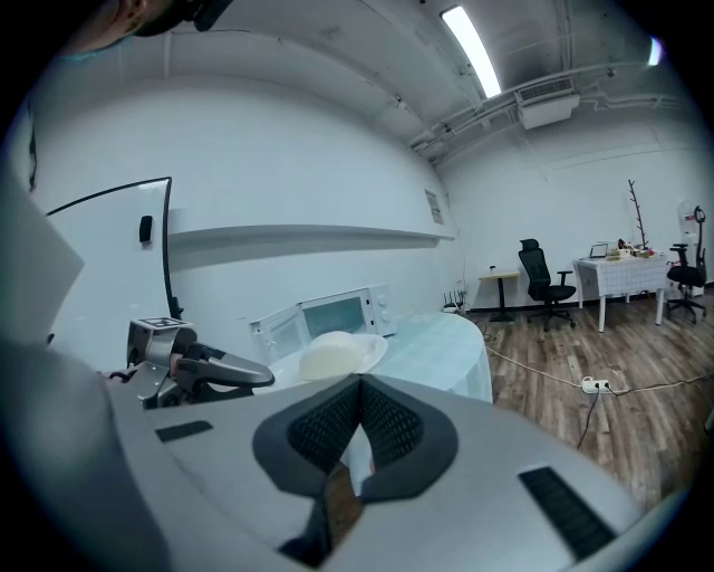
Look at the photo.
The depth of the spot at 335,136 is 1.32 meters.
The depth of the spot at 420,235 is 2.09 meters.
The depth of the spot at 314,142 is 1.16 meters.
The depth of the spot at 290,234 is 1.15 meters.
The depth of the spot at 468,151 is 2.28 meters.
The depth of the spot at 333,244 is 1.37 meters.
The spot at 473,188 sits 2.39 meters from the camera.
The 3D distance between the spot at 468,151 and the spot at 335,136 comes to 2.65 meters.
